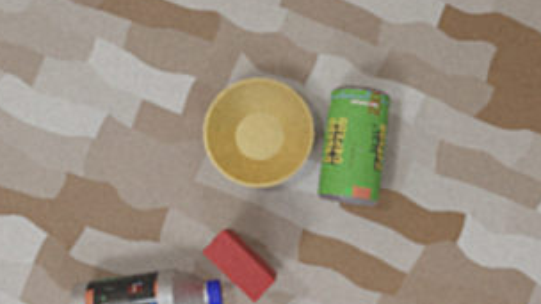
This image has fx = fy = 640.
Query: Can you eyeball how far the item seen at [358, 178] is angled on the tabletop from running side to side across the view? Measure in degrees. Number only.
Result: 82
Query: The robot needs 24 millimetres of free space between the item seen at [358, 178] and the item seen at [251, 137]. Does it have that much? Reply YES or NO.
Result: NO
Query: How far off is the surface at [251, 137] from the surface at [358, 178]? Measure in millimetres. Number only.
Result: 138
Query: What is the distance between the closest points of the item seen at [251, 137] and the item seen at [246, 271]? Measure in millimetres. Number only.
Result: 49
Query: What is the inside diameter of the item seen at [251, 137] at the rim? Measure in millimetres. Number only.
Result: 114
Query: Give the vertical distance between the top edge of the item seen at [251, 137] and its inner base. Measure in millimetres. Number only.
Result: 31
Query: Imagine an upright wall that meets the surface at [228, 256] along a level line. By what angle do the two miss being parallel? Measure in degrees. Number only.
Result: 90
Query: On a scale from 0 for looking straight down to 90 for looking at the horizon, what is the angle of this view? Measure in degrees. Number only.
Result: 7
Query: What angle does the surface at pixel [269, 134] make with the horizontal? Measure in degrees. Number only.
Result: 0
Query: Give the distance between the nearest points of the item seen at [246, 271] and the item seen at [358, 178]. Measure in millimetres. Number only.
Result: 92
